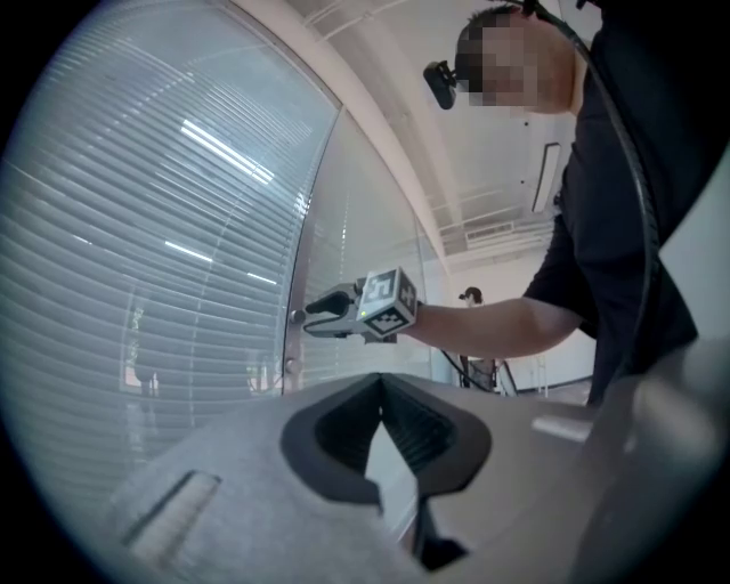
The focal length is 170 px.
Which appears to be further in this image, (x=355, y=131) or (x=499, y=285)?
(x=499, y=285)

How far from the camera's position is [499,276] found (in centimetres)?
255.1

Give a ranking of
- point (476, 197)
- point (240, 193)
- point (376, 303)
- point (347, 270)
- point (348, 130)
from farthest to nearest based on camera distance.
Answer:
point (476, 197) > point (348, 130) > point (347, 270) > point (240, 193) > point (376, 303)

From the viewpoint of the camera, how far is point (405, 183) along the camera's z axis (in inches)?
49.85

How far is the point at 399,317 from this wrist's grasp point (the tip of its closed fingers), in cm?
11.8

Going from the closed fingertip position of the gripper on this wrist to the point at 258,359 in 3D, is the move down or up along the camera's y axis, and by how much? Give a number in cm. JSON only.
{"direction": "down", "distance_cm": 6.7}

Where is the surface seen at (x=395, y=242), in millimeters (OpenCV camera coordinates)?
(133, -245, 850)

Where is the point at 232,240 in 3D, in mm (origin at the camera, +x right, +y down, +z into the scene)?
(-243, -90, 253)

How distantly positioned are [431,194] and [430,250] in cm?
117.5

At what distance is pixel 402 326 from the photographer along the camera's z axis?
0.24 metres

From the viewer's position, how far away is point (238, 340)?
0.787ft

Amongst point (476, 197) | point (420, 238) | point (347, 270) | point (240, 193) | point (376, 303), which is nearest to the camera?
point (376, 303)

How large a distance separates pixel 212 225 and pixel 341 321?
0.28 metres

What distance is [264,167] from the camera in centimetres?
31.1

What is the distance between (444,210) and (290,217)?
2695 mm

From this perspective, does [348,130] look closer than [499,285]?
Yes

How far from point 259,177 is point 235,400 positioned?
1.443 feet

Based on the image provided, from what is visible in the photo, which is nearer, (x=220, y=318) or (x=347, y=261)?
(x=220, y=318)

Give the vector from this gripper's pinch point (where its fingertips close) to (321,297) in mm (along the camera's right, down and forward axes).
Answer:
(-96, -41, 200)

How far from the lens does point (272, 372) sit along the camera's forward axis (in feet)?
0.89

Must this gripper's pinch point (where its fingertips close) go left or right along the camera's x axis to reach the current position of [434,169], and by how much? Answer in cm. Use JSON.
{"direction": "right", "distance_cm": 80.4}

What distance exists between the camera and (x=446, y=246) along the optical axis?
2943mm

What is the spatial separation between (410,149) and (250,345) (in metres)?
2.30

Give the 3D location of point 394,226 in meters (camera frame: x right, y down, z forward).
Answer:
(0.133, -0.343, 0.881)

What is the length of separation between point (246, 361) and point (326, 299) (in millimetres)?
176

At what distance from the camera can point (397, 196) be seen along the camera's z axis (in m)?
1.05

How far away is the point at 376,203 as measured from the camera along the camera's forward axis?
0.75 metres
